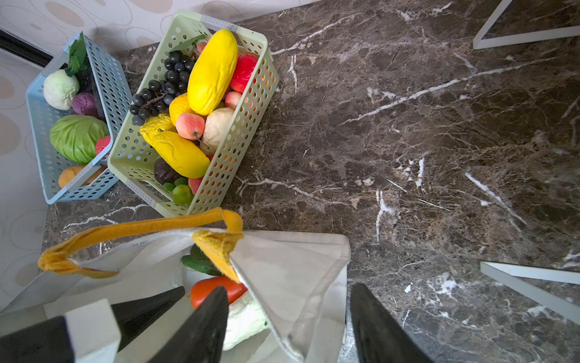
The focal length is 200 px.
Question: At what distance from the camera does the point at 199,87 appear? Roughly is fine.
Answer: Roughly 30 centimetres.

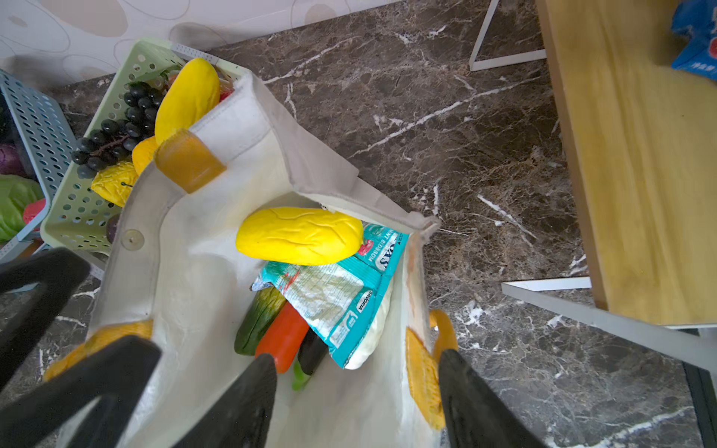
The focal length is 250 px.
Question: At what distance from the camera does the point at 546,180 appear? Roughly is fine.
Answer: Roughly 32 centimetres.

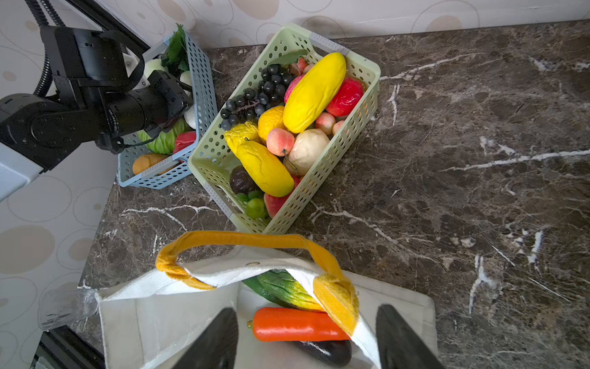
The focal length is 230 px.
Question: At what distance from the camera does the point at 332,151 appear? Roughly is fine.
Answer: Roughly 34 centimetres.

